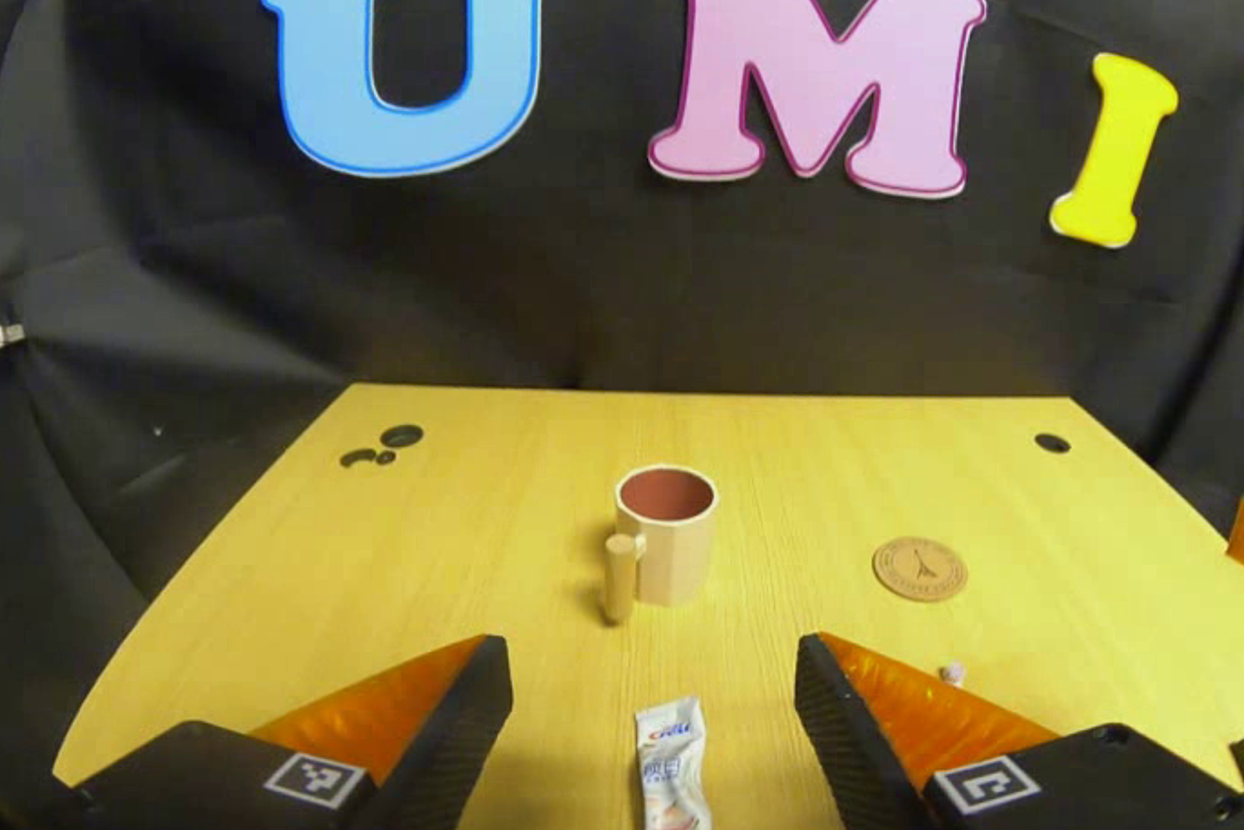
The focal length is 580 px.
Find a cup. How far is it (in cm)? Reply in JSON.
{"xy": [667, 496], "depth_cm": 44.4}
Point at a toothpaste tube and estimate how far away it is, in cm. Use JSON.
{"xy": [674, 718], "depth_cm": 30.3}
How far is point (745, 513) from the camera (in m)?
0.529
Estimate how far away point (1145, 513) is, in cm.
49.8
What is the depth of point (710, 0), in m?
0.430
